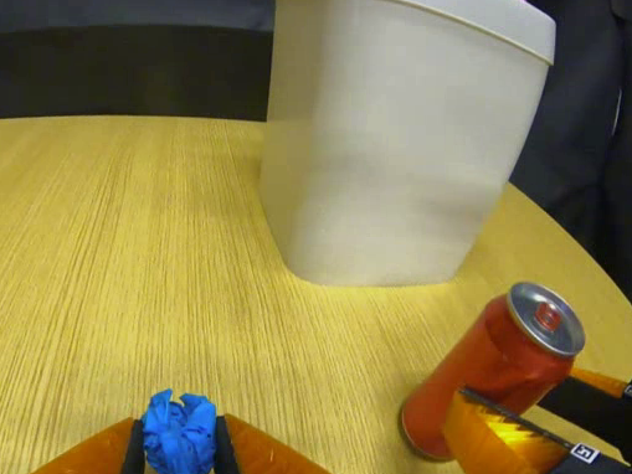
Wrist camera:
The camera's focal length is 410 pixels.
| distant one of the spot at pixel (x=410, y=109), the spot at pixel (x=293, y=133) | the spot at pixel (x=293, y=133) |
| the spot at pixel (x=216, y=307) distance from lens | 10.5 in |
| sensor-to-spot at pixel (x=432, y=170) distance | 10.6 in |
| the spot at pixel (x=432, y=170) distance from the spot at pixel (x=293, y=133) | 4.1 in |
